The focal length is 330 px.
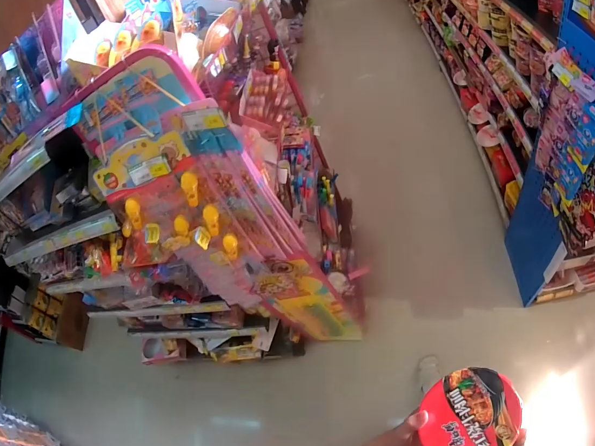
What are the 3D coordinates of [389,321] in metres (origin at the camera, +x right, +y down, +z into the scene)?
(0.457, 0.506, 1.598)

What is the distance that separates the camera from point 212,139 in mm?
538

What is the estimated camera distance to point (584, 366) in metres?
1.033

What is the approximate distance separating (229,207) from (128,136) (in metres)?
0.259

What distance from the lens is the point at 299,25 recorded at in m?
3.420

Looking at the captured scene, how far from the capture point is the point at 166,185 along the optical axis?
61.8 centimetres

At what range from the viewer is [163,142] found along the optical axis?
1.758ft

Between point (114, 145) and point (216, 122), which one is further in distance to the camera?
point (114, 145)

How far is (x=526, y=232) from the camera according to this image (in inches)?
45.08

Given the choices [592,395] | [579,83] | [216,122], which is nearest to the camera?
[216,122]

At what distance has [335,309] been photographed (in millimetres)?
1197

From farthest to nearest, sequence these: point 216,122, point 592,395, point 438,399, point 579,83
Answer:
point 592,395 → point 579,83 → point 216,122 → point 438,399

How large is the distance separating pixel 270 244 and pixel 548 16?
1337mm

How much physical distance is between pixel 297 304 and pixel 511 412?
0.892 metres

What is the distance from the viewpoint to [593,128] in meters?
0.527

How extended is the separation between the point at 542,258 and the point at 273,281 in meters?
1.029

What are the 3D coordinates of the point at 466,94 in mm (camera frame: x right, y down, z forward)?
(1094, -892, 1905)

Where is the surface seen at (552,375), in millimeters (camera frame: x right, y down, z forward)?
(1183, 754, 1116)

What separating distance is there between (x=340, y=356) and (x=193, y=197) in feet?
4.104

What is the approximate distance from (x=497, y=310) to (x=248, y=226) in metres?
1.313

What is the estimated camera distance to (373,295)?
5.518ft

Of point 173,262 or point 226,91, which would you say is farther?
point 226,91

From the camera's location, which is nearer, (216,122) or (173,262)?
(216,122)
